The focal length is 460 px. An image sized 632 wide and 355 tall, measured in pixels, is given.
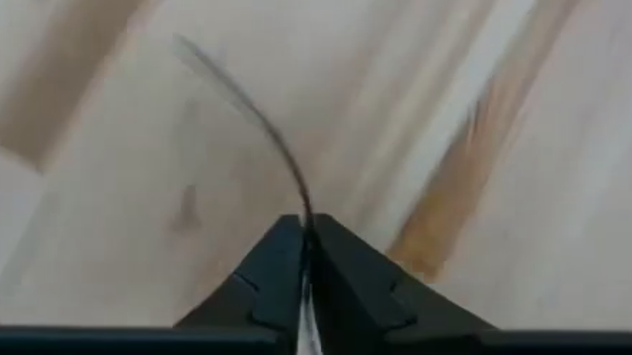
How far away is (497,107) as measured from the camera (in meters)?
0.126

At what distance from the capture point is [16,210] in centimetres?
10.6

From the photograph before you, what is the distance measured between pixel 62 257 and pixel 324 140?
2.81 inches

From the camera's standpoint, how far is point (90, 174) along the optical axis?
0.355 ft

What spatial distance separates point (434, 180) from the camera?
12.4 cm

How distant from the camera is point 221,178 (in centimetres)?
11.4

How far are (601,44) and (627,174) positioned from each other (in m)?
0.036

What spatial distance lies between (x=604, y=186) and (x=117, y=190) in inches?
5.03

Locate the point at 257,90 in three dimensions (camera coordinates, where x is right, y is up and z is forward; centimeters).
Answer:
(-1.5, 2.2, 11.4)

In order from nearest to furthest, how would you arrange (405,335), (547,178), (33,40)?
(405,335) < (33,40) < (547,178)

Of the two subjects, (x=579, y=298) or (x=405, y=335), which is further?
(x=579, y=298)

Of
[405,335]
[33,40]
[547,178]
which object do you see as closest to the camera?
[405,335]

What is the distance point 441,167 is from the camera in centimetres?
12.4

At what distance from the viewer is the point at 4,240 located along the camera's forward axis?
4.16 inches

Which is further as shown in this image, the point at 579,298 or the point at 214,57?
the point at 579,298

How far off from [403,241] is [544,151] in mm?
45

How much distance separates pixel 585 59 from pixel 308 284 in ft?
0.318

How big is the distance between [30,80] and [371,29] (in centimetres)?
8.6

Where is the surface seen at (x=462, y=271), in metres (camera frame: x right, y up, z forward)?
(0.038, -0.025, 0.127)

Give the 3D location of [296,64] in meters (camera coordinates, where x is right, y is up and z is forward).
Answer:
(-0.005, 0.028, 0.116)

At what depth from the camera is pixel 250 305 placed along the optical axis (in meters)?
0.063

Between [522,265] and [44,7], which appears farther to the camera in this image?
[522,265]

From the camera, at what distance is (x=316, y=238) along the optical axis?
0.296ft
